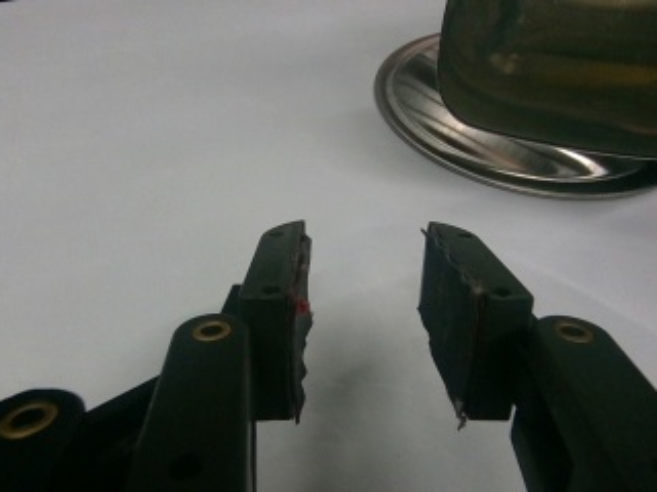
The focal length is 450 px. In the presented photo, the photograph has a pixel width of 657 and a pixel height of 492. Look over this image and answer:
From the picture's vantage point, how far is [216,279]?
0.15m

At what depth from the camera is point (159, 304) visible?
14.1 cm

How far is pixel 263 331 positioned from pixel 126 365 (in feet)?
0.25

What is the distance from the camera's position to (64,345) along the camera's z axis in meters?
0.13

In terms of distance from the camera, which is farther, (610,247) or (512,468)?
(610,247)

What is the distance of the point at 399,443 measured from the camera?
0.11 meters

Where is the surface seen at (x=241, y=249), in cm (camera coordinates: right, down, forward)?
(-3.1, 0.1, 15.7)

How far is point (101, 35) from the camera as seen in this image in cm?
26.6

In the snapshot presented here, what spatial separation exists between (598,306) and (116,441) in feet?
0.46

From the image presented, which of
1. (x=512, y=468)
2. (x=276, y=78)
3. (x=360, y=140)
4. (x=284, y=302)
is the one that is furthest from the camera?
(x=276, y=78)

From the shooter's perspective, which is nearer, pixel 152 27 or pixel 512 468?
pixel 512 468

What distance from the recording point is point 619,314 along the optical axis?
0.14 metres

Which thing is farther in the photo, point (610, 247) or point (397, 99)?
point (397, 99)

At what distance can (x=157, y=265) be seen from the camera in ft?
0.50

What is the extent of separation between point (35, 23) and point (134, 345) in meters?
0.26

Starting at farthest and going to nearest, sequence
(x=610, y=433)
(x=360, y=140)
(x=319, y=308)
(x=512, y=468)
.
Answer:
(x=360, y=140) > (x=319, y=308) > (x=512, y=468) > (x=610, y=433)

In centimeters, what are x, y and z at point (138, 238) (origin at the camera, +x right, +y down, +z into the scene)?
(-6.8, -0.3, 15.9)

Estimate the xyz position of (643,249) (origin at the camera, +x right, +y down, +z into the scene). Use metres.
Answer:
(0.112, 0.001, 0.158)

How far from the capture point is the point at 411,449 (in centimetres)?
11.3

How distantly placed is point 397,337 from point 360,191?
65mm

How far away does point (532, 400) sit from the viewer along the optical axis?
0.06 m

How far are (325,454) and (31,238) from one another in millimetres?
128

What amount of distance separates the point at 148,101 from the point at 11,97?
0.07 metres
